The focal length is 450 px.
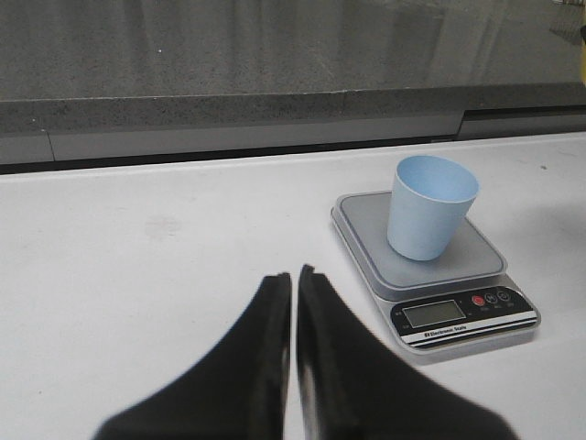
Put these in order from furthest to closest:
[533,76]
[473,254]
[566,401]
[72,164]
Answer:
[533,76], [72,164], [473,254], [566,401]

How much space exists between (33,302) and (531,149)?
2.349ft

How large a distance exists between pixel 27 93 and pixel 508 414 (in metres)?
0.580

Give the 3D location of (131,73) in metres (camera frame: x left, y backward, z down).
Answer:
(0.213, -0.592, -0.165)

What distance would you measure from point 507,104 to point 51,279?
0.664m

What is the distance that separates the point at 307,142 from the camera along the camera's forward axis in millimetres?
661

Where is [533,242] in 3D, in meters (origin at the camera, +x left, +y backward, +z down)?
(-0.284, -0.536, 0.051)

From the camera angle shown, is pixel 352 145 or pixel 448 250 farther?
pixel 352 145

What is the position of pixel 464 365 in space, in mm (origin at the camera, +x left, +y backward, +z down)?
(-149, -393, 144)

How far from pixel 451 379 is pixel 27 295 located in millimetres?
382

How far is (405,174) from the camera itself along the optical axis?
432 mm

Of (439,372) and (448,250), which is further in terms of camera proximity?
(448,250)

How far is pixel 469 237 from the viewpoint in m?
0.475

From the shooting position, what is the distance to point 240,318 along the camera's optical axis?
0.309 ft

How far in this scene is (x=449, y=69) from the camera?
71.7cm

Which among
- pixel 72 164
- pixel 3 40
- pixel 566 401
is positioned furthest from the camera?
pixel 3 40

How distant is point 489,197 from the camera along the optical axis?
1.993 ft

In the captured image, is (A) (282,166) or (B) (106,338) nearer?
(B) (106,338)

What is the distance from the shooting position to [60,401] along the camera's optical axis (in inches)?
13.27

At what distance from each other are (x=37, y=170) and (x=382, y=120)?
1.565ft

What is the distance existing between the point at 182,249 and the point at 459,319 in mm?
281

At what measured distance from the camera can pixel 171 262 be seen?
461 millimetres

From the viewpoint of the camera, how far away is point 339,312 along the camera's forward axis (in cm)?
9.7
